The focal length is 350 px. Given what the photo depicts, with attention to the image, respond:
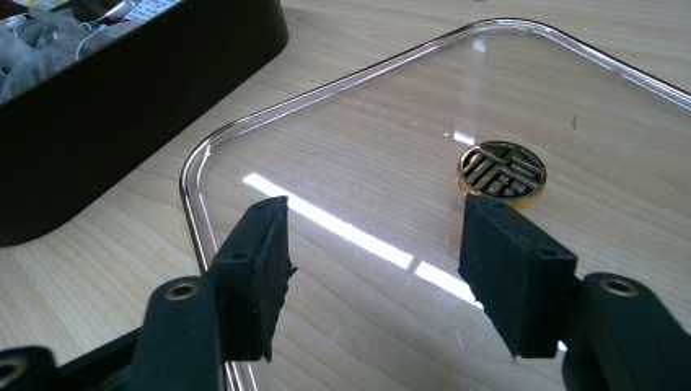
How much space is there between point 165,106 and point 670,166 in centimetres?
26.7

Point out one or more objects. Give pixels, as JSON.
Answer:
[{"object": "clear lid", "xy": [571, 105]}]

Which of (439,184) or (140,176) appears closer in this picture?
(439,184)

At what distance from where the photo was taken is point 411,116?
208 millimetres

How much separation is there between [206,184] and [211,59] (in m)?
0.086

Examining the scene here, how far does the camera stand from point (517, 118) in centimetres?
19.6

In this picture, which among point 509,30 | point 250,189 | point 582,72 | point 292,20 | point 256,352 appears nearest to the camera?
point 256,352

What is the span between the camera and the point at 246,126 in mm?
222

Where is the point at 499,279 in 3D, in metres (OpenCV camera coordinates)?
(0.035, 0.019, 0.080)

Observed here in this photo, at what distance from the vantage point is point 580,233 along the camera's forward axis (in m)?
0.149

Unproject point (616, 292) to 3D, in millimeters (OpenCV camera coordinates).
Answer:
(49, 17, 64)

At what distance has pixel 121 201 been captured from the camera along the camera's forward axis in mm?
197

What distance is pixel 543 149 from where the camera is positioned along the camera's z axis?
18.0 centimetres

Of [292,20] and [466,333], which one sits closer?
[466,333]

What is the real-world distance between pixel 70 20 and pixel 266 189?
0.542 ft

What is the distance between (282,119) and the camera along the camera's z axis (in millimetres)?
222

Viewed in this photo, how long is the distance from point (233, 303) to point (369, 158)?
134 millimetres

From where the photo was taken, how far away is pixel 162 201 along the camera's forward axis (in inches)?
7.59
